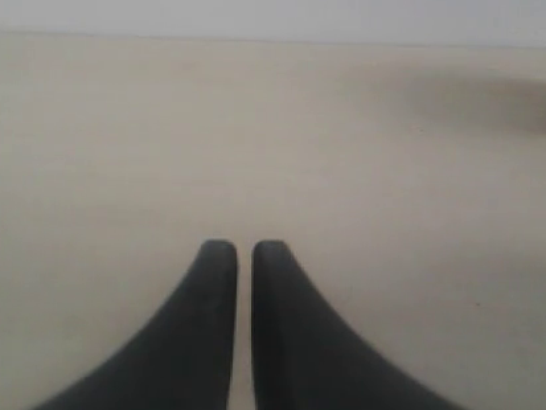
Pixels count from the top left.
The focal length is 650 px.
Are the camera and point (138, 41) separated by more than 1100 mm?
No.

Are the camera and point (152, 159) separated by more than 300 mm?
Yes.

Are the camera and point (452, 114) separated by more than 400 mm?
Yes.

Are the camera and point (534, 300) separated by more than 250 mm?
Yes.

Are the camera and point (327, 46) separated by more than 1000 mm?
No.

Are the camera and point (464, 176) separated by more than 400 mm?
Yes.

